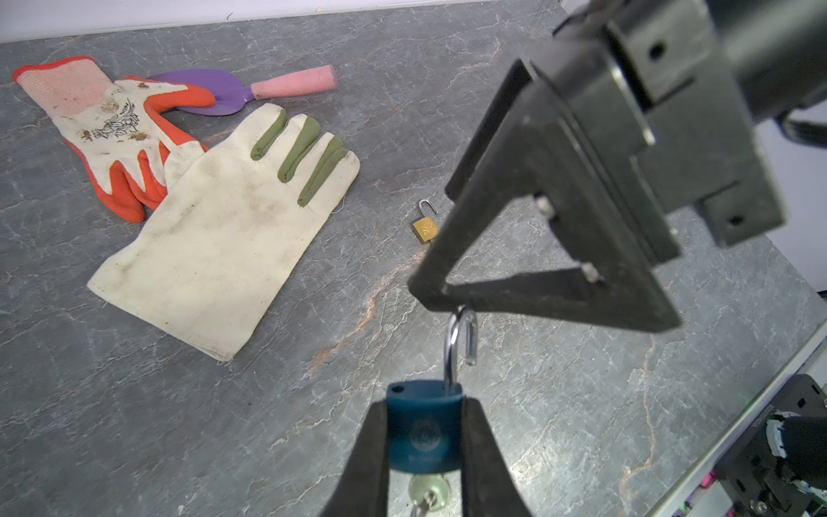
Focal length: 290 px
Input: In the picture, would the blue padlock near (423, 403) be moved right or left to get to the white glove near (199, 275)?
1. right 2. left
Output: 2. left
Input: Which way should someone move the orange glove near (104, 115) so it appears centred left-to-right in the photo, with the camera unchanged?
1. right 2. left
Output: 1. right
Input: Relative position in the image: is the orange glove near (104, 115) right or left of the small brass padlock near (426, 228)?
1. right 2. left
Output: 2. left
Input: To get to the purple trowel in this view, which way must the orange glove near (104, 115) slide, left or right?
1. right 2. left
Output: 1. right
